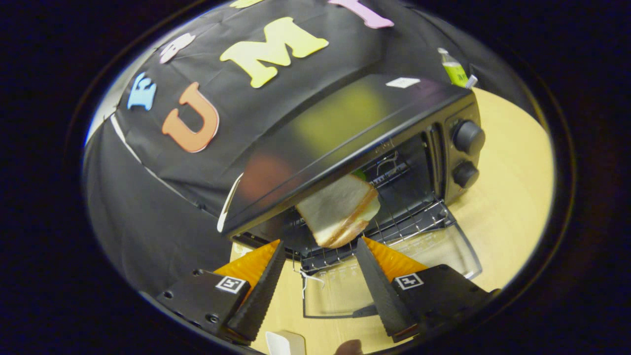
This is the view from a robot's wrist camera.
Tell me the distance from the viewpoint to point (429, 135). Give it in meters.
0.102
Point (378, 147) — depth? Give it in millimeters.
103
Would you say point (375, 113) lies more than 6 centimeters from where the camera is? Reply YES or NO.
YES
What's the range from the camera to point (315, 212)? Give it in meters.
0.217
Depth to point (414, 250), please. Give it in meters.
0.186
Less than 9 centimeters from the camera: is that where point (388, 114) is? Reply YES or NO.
NO
